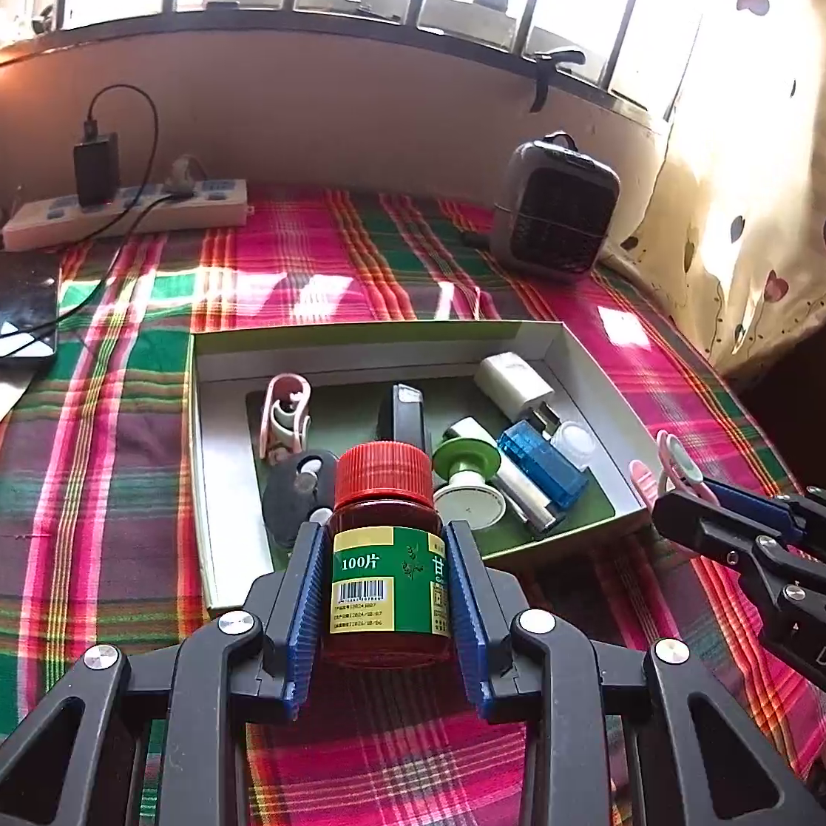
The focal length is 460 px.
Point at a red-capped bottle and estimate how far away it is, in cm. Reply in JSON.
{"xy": [387, 614], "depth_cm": 9.2}
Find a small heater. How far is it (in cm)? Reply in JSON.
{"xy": [556, 206], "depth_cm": 37.2}
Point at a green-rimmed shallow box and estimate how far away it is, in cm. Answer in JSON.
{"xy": [350, 364], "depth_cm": 26.6}
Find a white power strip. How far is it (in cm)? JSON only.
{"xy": [42, 223], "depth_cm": 31.3}
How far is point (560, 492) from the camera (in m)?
0.221
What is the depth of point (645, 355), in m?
0.373
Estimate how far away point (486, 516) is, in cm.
19.8
